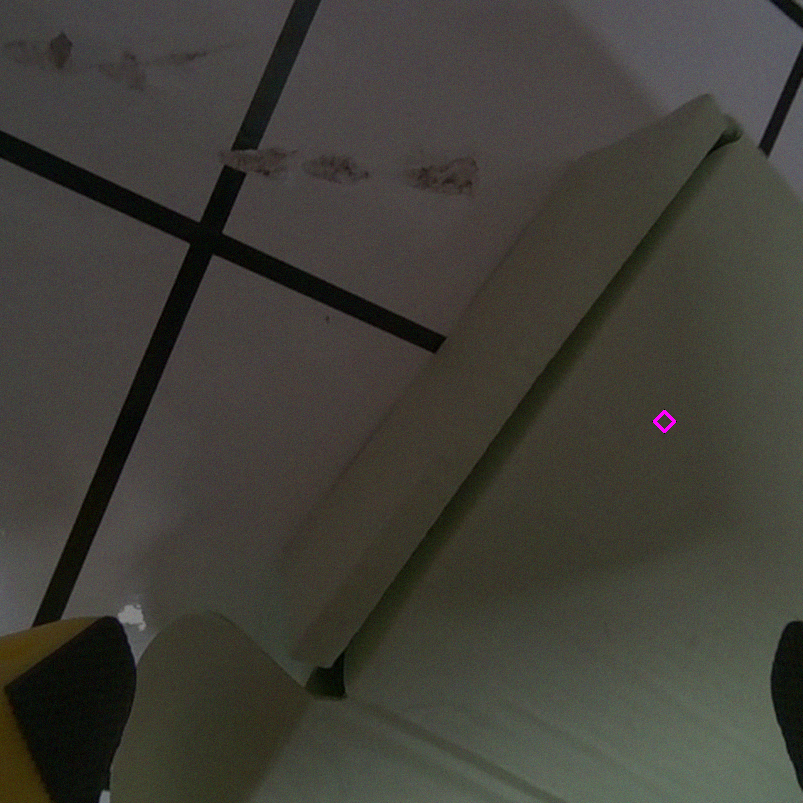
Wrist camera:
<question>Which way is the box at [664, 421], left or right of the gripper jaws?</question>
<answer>right</answer>
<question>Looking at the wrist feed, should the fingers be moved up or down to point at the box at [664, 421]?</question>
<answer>up</answer>
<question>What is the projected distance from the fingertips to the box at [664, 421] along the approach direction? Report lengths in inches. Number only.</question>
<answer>0.9</answer>
